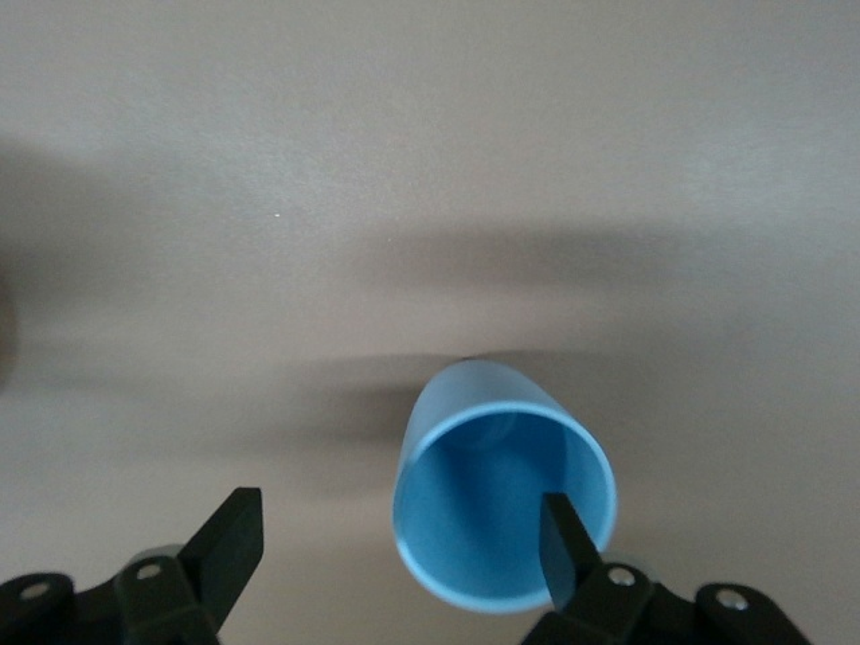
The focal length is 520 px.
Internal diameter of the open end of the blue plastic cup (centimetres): 6.9 centimetres
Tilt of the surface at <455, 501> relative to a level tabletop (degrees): 88°
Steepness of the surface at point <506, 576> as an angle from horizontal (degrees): 88°
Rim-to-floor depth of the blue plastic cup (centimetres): 10.8 centimetres
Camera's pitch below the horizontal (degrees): 79°
